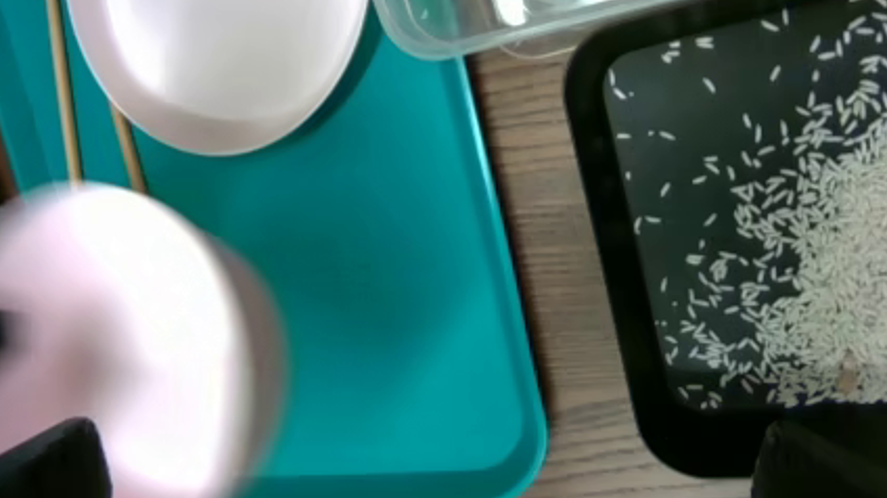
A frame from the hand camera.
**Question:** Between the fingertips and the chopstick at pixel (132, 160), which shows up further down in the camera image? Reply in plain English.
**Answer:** The fingertips are further down in the camera image.

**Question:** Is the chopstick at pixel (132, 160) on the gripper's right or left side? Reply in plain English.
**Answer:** To center on the chopstick at pixel (132, 160), the arm must translate left.

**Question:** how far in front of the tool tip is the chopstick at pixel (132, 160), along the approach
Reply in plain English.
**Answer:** Looking down the gripper's axis, the fingertips are behind the chopstick at pixel (132, 160) by 11.9 in.

